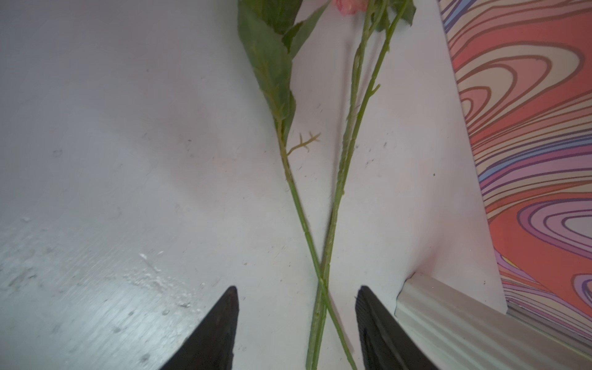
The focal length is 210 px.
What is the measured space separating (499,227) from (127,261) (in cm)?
67.6

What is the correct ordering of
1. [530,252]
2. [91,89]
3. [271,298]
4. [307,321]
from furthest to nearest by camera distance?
[530,252], [307,321], [271,298], [91,89]

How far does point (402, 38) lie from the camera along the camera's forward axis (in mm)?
227

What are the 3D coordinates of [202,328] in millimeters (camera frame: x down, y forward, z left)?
(47, 71, 33)

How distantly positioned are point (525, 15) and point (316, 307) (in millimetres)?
388

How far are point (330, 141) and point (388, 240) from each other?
15.4cm

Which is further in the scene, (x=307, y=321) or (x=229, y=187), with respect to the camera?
(x=307, y=321)

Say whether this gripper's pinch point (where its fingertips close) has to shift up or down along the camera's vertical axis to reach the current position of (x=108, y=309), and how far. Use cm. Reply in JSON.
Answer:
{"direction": "down", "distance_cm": 2.1}

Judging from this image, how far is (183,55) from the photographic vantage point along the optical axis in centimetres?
12.7

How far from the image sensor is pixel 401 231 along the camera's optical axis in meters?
0.276

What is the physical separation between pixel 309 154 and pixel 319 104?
0.042 m

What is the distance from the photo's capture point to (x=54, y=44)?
0.100 meters

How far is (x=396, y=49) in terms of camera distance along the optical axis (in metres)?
0.225

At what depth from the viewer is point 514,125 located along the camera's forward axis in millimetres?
321

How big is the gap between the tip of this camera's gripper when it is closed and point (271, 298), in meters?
0.105

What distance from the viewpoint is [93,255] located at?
0.119m

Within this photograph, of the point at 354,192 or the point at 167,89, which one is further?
the point at 354,192

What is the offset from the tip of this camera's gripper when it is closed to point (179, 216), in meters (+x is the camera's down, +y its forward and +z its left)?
(-0.029, 0.044, 0.079)

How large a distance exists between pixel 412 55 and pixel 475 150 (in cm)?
26.3

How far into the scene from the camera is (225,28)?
136 millimetres

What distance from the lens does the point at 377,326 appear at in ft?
0.229

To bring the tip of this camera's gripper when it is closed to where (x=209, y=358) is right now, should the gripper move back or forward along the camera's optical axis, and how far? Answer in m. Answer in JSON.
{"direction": "back", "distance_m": 0.024}

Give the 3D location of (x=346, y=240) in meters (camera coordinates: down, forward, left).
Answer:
(0.059, 0.224, -0.052)

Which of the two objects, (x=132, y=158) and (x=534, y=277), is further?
(x=534, y=277)

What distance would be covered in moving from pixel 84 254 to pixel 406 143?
11.86 inches

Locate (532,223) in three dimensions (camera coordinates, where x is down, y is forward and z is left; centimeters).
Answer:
(8.0, 42.1, -47.7)

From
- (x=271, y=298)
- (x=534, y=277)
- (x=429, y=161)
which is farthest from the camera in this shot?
(x=534, y=277)
